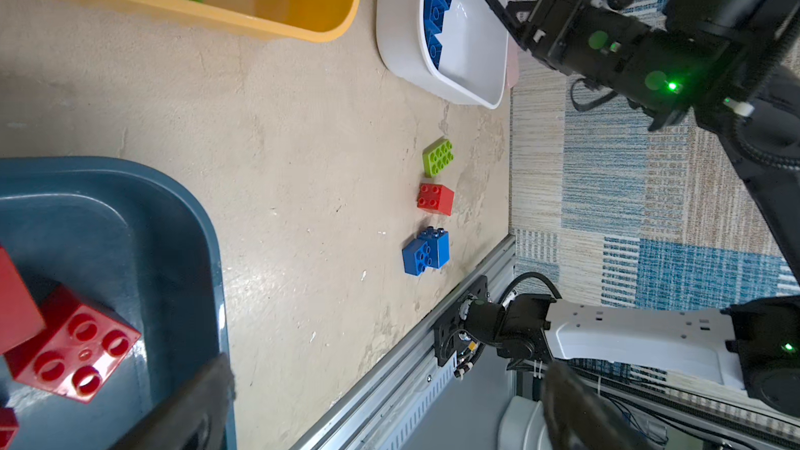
Is the teal bin at pixel 129,229 within a radius of 10 centimeters around the gripper fingertips? Return a boolean.
=> false
